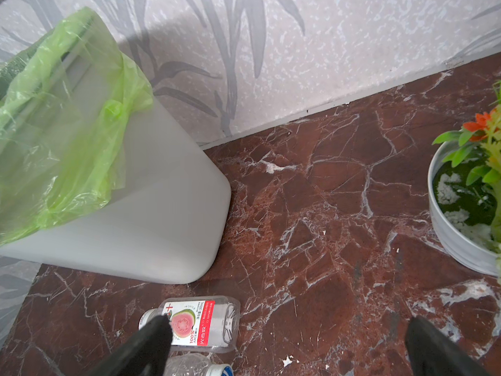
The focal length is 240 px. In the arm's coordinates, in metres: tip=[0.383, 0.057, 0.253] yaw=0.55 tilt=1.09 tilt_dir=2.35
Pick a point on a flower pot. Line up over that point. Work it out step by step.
Flower pot: at (477, 258)
Where the gripper would land: (365, 345)
Gap right in the picture ≈ 0.114 m
Gap up in the picture ≈ 0.054 m
Picture right, in the arm's axes = (cos(yaw), sin(yaw)) = (cos(0.55), sin(0.55)) = (0.853, 0.523)
Picture up, in the arm's axes = (-sin(yaw), cos(yaw)) = (-0.523, 0.853)
Move = gap right × picture right + gap up × picture up = 0.114 × (0.853, 0.523) + 0.054 × (-0.523, 0.853) = (0.069, 0.106) m
Target = tip + move = (0.383, 0.057) + (0.069, 0.106) = (0.452, 0.163) m
Distance to move = √(0.069² + 0.106²) = 0.126 m
Lined up already (within 0.02 m)? 0.126 ≥ 0.02, so no
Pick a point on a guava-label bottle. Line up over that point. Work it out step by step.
Guava-label bottle: at (202, 317)
Where the gripper would land: (365, 345)
Gap right in the picture ≈ -0.202 m
Gap up in the picture ≈ 0.035 m
Picture right, in the arm's axes = (cos(yaw), sin(yaw)) = (cos(0.55), sin(0.55)) = (0.853, 0.523)
Picture up, in the arm's axes = (-sin(yaw), cos(yaw)) = (-0.523, 0.853)
Move = gap right × picture right + gap up × picture up = -0.202 × (0.853, 0.523) + 0.035 × (-0.523, 0.853) = (-0.191, -0.076) m
Target = tip + move = (0.383, 0.057) + (-0.191, -0.076) = (0.192, -0.019) m
Distance to move = √((-0.191)² + (-0.076)²) = 0.206 m
Lined up already (within 0.02 m)? 0.206 ≥ 0.02, so no
